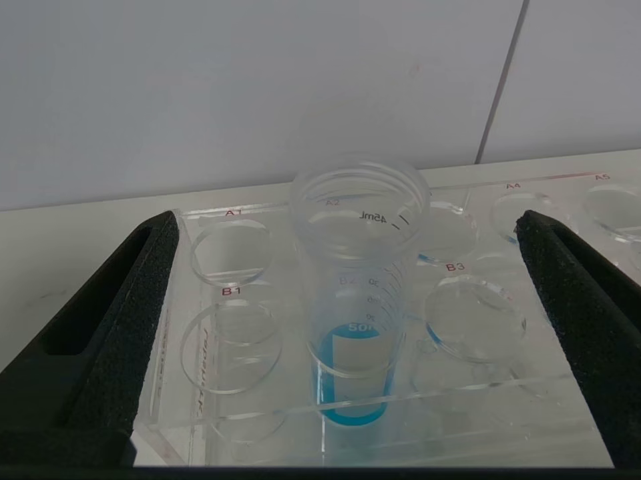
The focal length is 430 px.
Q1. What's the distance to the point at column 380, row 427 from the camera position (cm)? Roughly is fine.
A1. Around 18 cm.

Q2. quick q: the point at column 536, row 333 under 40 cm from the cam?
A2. yes

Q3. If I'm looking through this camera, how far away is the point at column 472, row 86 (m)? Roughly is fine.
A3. Around 0.26 m.

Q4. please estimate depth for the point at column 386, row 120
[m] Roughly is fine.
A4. Roughly 0.27 m from the viewpoint.

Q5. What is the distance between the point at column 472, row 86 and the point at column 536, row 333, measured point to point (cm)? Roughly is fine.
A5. Close to 15 cm.

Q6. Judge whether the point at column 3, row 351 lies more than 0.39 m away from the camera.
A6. no

